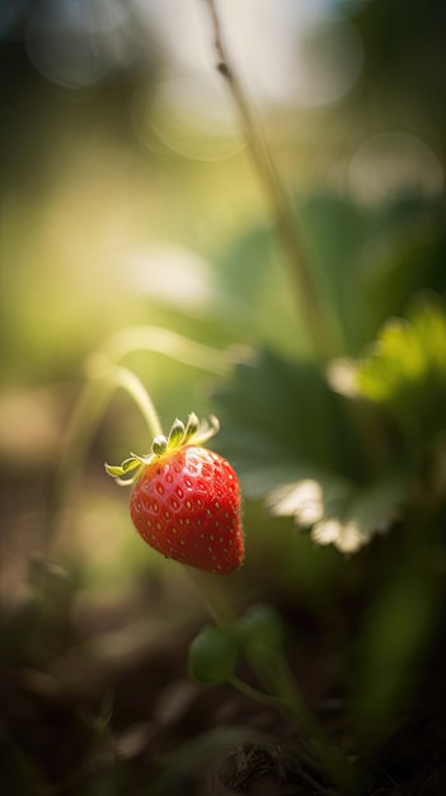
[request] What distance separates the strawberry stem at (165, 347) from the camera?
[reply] 28.3 centimetres
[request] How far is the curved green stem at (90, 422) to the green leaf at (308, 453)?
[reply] 6.5 centimetres
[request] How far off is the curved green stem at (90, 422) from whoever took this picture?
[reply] 30.7 centimetres
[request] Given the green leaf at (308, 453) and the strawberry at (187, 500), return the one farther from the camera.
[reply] the green leaf
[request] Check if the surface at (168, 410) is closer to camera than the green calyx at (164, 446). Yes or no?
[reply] no
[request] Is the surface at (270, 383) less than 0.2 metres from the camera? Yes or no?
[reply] no
